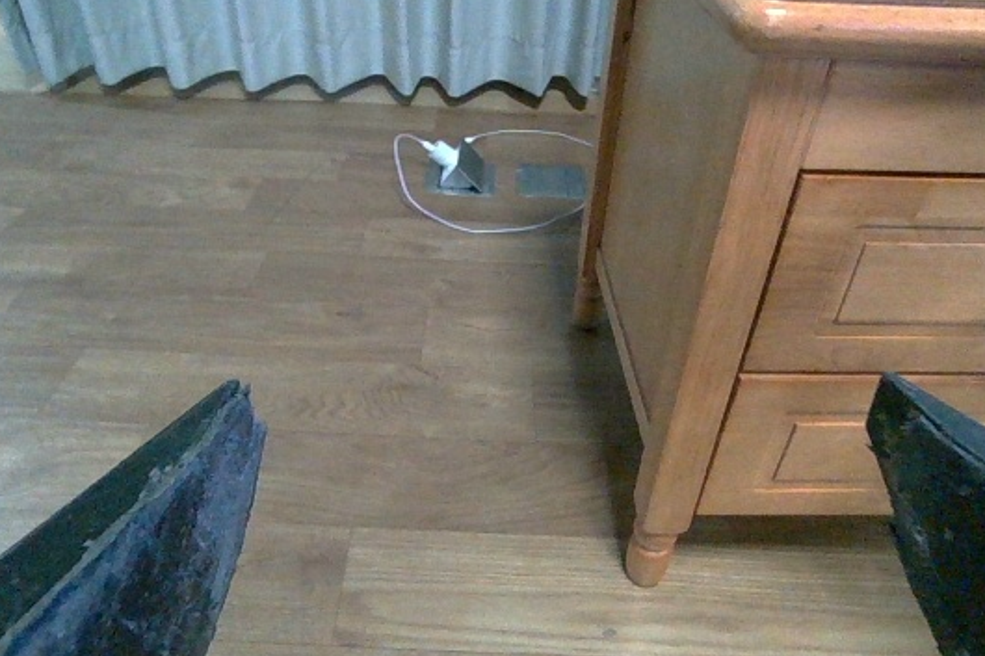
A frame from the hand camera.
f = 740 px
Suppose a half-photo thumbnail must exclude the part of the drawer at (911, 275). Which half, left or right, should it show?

left

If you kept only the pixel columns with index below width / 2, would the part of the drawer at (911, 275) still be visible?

no

